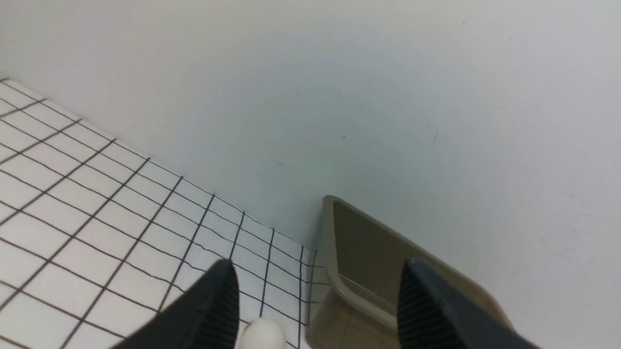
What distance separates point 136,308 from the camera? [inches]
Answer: around 14.2 in
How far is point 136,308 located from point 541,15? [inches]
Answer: around 20.6 in
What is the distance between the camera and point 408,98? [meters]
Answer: around 0.541 m
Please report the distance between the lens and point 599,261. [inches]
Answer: around 24.8 in
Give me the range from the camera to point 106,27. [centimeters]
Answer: around 51.3 cm
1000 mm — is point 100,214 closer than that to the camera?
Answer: yes
